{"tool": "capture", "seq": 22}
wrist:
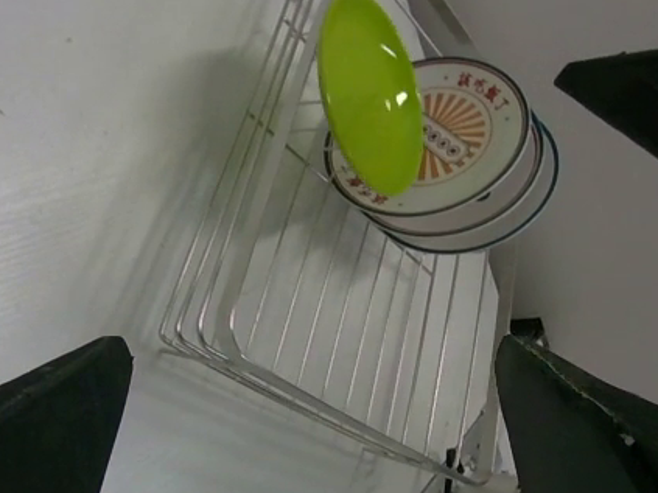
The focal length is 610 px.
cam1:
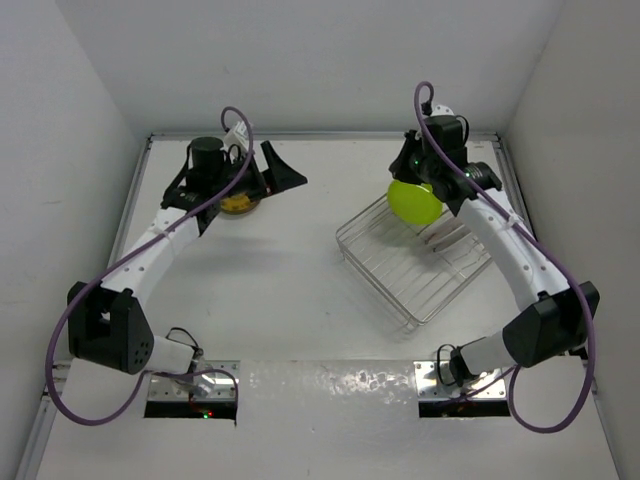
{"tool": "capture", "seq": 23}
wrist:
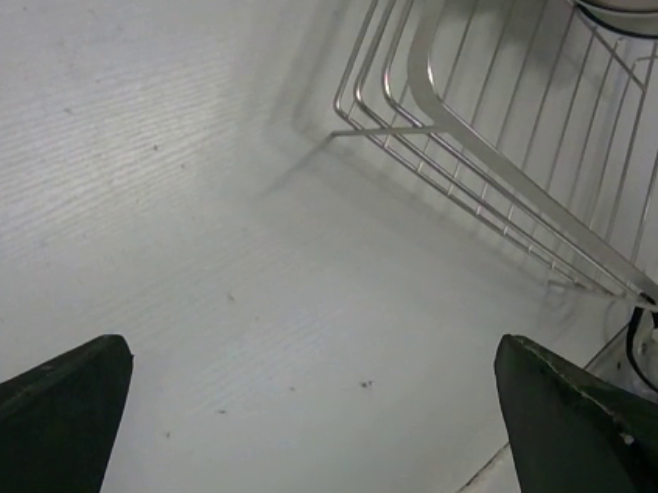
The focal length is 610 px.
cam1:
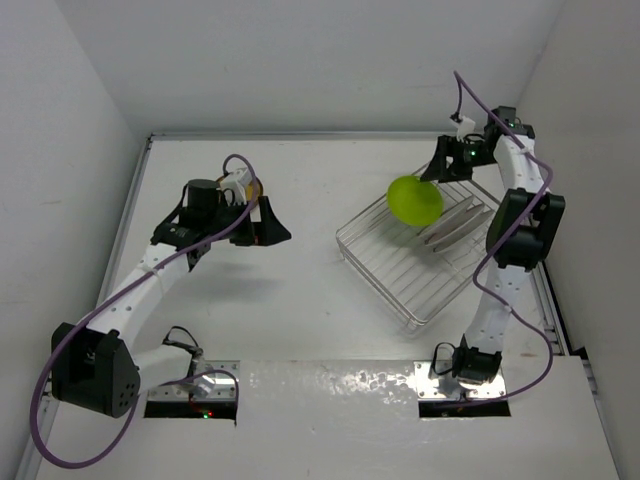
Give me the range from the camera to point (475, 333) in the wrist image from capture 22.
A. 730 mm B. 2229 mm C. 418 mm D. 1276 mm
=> A
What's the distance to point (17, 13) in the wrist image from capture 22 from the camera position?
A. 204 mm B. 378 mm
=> B
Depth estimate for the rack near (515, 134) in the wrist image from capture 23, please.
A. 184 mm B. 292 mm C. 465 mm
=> C
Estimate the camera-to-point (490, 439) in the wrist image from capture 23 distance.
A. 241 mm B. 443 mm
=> B
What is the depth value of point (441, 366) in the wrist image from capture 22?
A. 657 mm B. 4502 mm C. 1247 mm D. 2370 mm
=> A
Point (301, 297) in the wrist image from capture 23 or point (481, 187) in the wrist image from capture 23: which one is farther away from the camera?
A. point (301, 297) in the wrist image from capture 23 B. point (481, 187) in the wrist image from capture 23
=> B
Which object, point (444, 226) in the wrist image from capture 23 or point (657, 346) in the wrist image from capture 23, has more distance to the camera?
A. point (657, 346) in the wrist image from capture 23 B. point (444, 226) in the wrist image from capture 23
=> A
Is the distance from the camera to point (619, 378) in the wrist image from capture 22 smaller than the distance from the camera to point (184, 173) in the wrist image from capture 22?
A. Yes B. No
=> B
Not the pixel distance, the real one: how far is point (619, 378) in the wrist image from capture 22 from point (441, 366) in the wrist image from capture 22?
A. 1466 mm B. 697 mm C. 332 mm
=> C
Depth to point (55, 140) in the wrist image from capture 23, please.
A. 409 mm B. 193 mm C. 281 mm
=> C
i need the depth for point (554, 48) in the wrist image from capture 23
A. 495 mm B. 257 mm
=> A
